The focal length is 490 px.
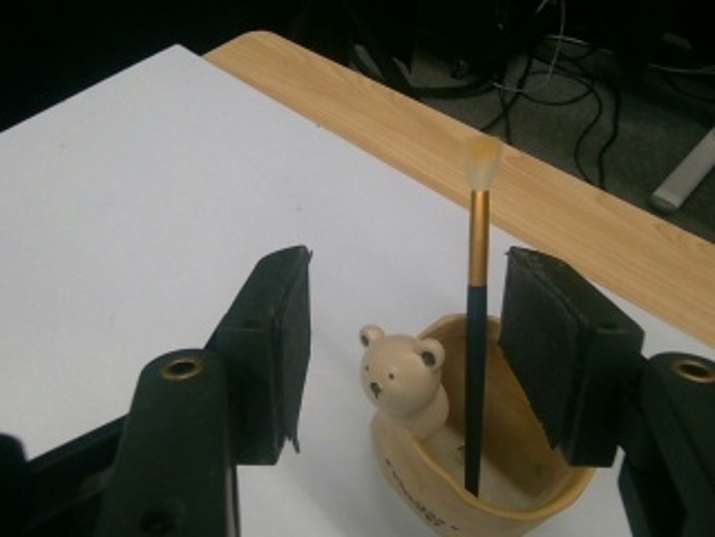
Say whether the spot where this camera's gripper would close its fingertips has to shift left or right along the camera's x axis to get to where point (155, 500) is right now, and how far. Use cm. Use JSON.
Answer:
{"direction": "left", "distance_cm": 3.1}

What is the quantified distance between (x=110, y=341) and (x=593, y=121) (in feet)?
5.113

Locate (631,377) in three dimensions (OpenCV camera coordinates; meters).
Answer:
(0.041, 0.016, 0.073)

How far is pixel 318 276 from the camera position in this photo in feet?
1.007

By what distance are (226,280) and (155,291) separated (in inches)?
1.76

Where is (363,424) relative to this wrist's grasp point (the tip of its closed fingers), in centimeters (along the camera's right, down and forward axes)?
(-0.8, 7.3, 13.7)

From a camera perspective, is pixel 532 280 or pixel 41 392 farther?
pixel 41 392

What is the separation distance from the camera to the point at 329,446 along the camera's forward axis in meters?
0.243

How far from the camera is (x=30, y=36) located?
0.569 metres

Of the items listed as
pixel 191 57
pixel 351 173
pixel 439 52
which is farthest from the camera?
pixel 439 52

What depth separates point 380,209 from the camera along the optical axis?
33.9 cm

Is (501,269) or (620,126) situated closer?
(501,269)

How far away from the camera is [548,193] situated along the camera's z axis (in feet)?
1.205

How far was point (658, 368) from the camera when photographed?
6.7 centimetres

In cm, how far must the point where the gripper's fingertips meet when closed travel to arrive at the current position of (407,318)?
17.6

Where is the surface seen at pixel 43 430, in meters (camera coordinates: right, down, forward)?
(-0.164, 0.085, 0.256)

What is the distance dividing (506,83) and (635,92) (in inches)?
16.36

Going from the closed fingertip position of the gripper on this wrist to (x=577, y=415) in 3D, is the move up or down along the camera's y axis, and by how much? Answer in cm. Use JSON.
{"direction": "down", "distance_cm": 1.7}

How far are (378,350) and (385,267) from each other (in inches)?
5.91

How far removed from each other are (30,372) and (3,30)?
48.1 centimetres

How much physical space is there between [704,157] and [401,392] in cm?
153.4

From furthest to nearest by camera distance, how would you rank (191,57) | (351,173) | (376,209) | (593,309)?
(191,57)
(351,173)
(376,209)
(593,309)

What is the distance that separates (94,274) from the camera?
317 mm

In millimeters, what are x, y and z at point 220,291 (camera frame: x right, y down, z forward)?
(-85, 15, 304)

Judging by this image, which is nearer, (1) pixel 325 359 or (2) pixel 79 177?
(1) pixel 325 359

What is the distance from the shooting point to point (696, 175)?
4.178 feet

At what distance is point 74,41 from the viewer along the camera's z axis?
2.007ft
